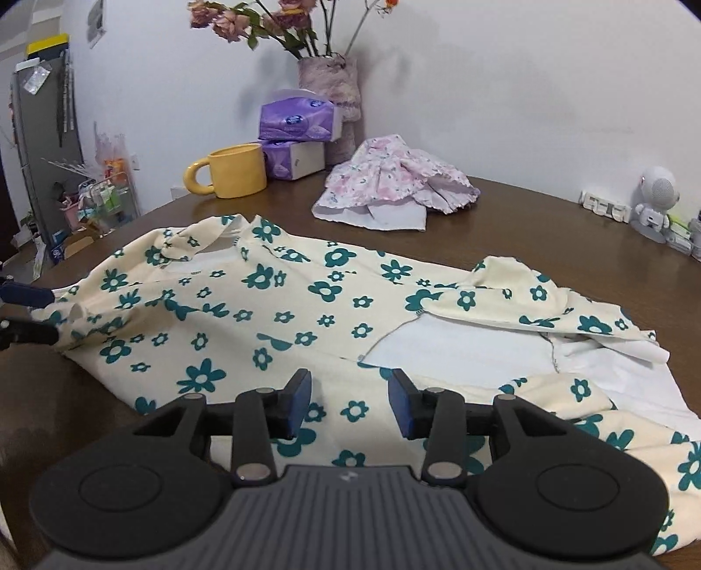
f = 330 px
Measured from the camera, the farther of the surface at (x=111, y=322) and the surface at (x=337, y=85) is the surface at (x=337, y=85).
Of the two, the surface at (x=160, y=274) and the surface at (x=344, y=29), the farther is the surface at (x=344, y=29).
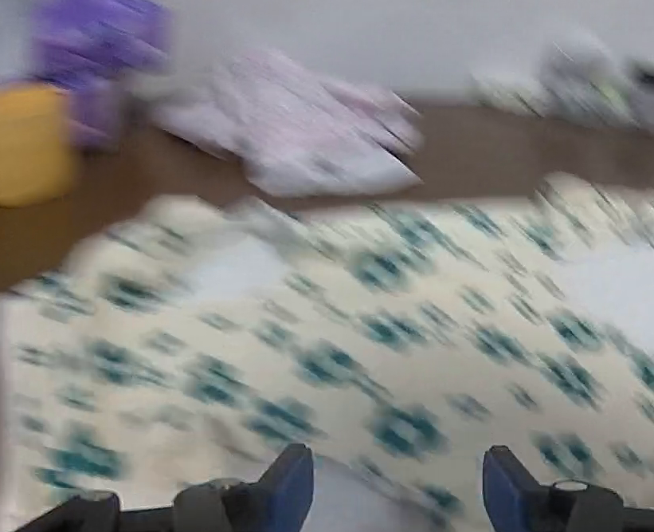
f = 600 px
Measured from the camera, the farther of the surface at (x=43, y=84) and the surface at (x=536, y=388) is the surface at (x=43, y=84).
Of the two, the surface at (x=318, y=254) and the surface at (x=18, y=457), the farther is the surface at (x=318, y=254).
